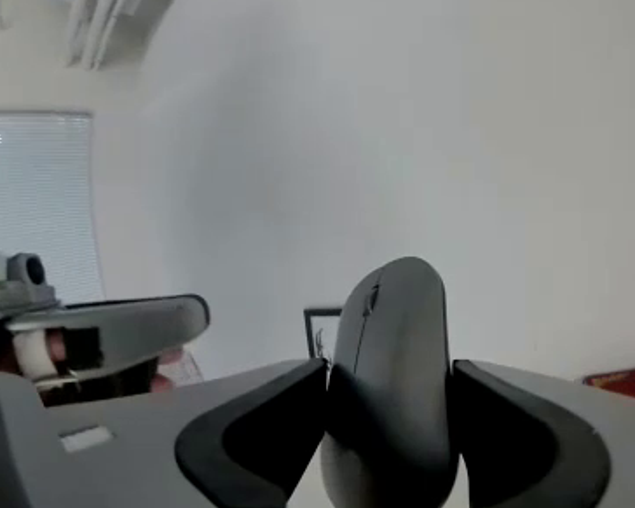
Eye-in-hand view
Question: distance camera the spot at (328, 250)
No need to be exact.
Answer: 55 cm

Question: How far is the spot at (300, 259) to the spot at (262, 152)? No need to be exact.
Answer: 28 cm

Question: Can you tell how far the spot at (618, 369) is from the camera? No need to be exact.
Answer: 21 cm

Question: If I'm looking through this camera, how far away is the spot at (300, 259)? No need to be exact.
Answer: 62 cm

